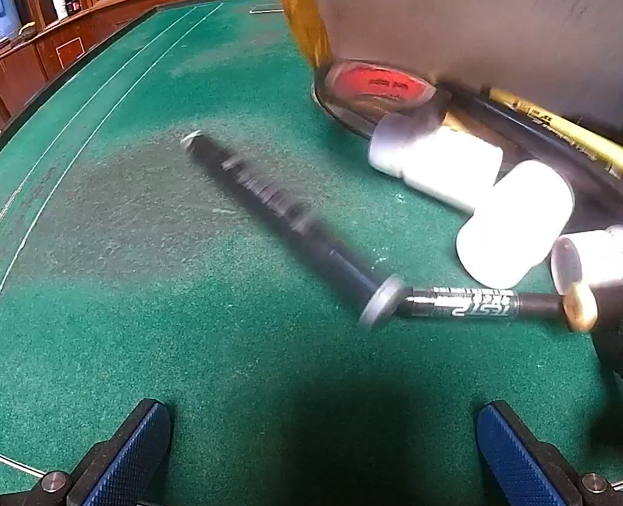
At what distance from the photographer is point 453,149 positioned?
15.3cm

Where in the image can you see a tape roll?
(377, 84)

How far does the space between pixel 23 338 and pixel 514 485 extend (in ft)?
0.65

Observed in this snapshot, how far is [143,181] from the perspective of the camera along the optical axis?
0.19 meters

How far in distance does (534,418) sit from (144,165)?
22.9 centimetres

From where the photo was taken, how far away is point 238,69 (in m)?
0.28

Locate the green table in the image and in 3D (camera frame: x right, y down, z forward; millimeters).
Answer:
(88, 241), at (-112, -9, 163)

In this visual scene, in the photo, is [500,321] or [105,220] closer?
[500,321]

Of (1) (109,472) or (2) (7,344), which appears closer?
(1) (109,472)

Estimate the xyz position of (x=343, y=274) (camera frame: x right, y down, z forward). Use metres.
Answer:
(0.012, 0.008, 0.136)

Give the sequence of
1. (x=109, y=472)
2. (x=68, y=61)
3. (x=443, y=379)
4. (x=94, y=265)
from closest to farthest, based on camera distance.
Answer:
(x=109, y=472), (x=443, y=379), (x=94, y=265), (x=68, y=61)

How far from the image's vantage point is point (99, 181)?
19.4 cm

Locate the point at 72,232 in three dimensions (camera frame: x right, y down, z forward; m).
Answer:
(-0.128, -0.015, 0.169)

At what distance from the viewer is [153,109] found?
0.25 m

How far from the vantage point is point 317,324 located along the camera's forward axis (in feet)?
0.43

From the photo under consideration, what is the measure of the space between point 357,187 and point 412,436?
0.12m

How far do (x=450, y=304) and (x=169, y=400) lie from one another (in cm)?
10.5

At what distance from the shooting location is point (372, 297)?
0.413 feet

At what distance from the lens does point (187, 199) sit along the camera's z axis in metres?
0.18
